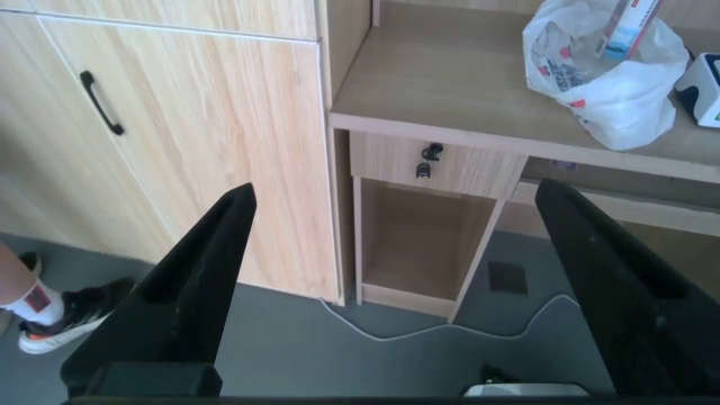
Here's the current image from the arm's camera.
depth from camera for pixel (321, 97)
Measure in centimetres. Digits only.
56.2
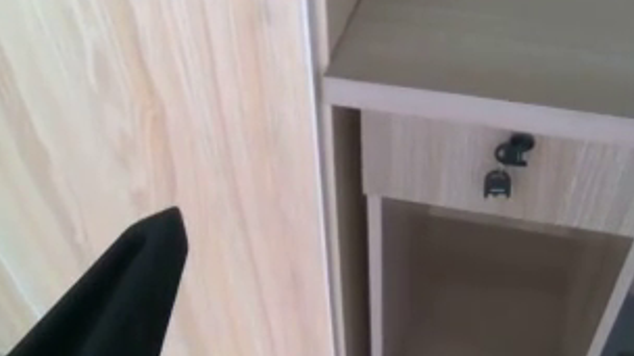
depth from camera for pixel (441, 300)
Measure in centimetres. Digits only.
106.7
